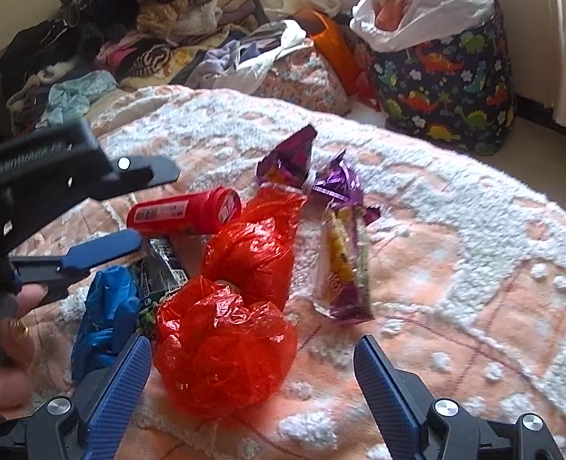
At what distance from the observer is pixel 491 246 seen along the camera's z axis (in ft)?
0.533

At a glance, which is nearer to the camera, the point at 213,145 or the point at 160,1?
the point at 213,145

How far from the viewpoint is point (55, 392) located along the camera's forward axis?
158 mm

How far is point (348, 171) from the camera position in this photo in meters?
0.223

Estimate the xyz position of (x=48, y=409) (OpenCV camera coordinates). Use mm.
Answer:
(-60, 46, 60)

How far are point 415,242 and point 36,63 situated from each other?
1761mm

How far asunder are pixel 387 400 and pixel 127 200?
28.8 cm

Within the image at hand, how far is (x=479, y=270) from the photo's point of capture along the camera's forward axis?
15.5 centimetres

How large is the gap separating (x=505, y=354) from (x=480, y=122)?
3.265 feet

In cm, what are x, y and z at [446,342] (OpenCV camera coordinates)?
(7.7, 5.0, 13.3)

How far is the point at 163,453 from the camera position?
0.125 meters

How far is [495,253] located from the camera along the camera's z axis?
15.9 centimetres

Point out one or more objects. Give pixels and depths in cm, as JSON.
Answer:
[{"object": "dark wrapper", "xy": [164, 264], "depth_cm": 19.2}, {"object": "dinosaur-print laundry basket", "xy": [443, 65], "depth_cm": 78.2}, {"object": "blue glove", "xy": [107, 315], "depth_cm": 15.9}, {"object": "red tube", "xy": [184, 214], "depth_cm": 20.5}]

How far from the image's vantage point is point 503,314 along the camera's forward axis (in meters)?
0.134

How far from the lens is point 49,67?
3.684ft

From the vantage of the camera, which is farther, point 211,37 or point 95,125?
point 211,37

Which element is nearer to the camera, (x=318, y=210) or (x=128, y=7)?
(x=318, y=210)

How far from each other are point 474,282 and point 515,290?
25 millimetres
